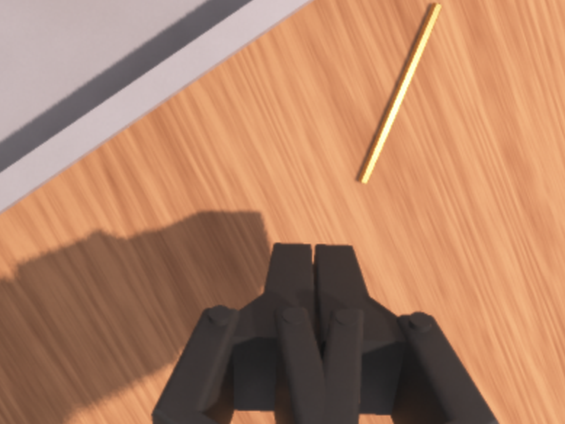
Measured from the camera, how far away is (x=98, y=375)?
180 mm

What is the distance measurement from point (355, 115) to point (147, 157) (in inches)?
2.47

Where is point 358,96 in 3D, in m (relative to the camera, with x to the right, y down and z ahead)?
(0.023, -0.035, 0.174)

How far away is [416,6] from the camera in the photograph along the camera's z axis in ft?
0.56

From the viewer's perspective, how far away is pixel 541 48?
0.18 meters

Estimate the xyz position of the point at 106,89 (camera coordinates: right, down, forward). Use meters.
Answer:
(-0.049, -0.034, 0.161)

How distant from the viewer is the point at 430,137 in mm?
179

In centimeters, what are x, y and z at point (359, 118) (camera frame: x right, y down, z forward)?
(2.3, -2.8, 17.5)

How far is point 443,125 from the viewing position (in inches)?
7.05

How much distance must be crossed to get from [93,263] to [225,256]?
39 millimetres

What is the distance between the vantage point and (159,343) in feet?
0.59

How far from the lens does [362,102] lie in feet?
0.57

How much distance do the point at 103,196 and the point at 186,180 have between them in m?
0.02

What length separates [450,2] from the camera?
172 millimetres

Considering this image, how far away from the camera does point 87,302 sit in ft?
0.57
